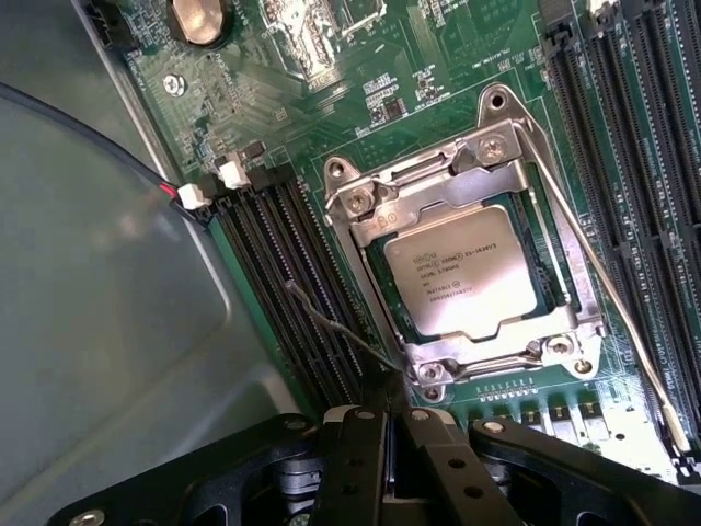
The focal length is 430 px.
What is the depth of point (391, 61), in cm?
13.6
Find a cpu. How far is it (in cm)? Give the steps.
Location: (474, 272)
Edges: (405, 303), (522, 253)
Span in the image = sqrt((522 - 405)^2 + (303 - 253)^2) = 127 px
True span ≈ 4.3 cm
Depth = focal length * true span / span in the image = 430 * 4.3 / 127 = 14.6 cm
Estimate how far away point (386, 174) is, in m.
0.144
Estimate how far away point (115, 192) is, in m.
0.148
